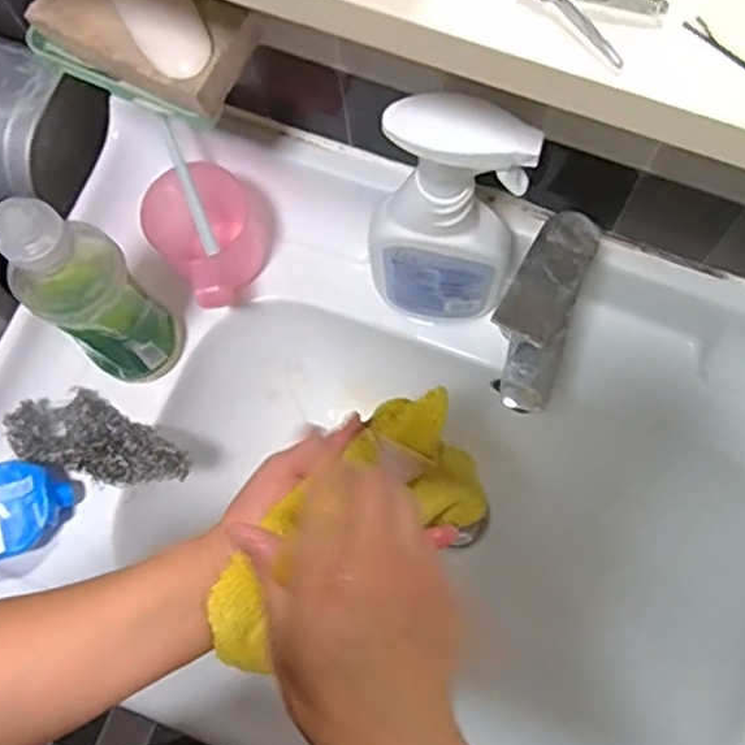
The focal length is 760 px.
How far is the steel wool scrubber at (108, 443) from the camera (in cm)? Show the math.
Endpoints: (7, 414), (190, 468)
Actual size ~ 16.0 cm
Size in pixels = sqrt((190 - 7)**2 + (468 - 414)**2) = 191 px
Depth = focal length * actual size / size in pixels = 760 * 16.0 / 191 = 63.7 cm
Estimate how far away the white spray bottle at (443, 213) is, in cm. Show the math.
Endpoints: (455, 92), (455, 320)
Actual size ~ 16.6 cm
Size in pixels = 320 - 92 = 228 px
Depth = focal length * actual size / size in pixels = 760 * 16.6 / 228 = 55.3 cm
